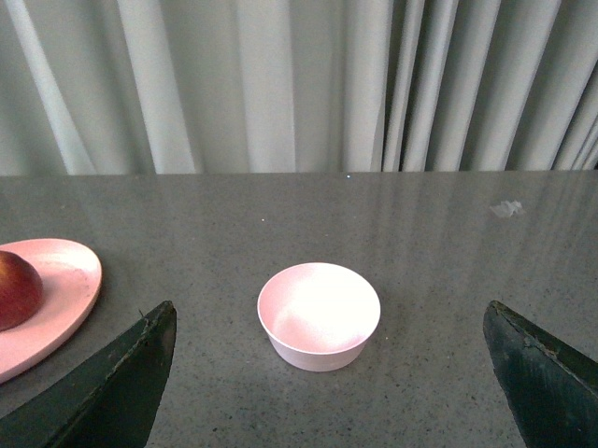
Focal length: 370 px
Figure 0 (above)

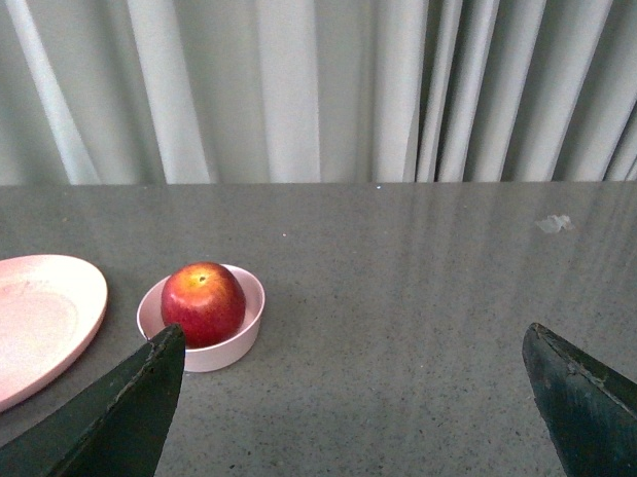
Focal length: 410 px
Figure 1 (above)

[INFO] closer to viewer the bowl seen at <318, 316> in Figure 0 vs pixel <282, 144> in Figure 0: The bowl seen at <318, 316> in Figure 0
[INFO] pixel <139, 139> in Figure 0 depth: 71.7 cm
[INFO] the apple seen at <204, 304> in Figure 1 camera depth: 35.6 cm
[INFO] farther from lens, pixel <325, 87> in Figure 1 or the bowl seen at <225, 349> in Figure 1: Pixel <325, 87> in Figure 1
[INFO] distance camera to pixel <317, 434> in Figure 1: 32.2 cm
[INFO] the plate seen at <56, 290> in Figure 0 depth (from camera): 43.3 cm
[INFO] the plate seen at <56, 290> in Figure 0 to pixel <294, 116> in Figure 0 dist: 44.4 cm
